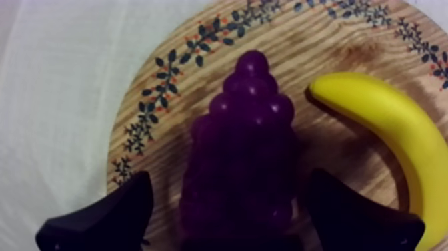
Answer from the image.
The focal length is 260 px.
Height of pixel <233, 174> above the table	4.9 cm
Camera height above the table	17.8 cm
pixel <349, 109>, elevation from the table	2.8 cm
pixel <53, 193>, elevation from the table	0.0 cm
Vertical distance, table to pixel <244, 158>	4.8 cm
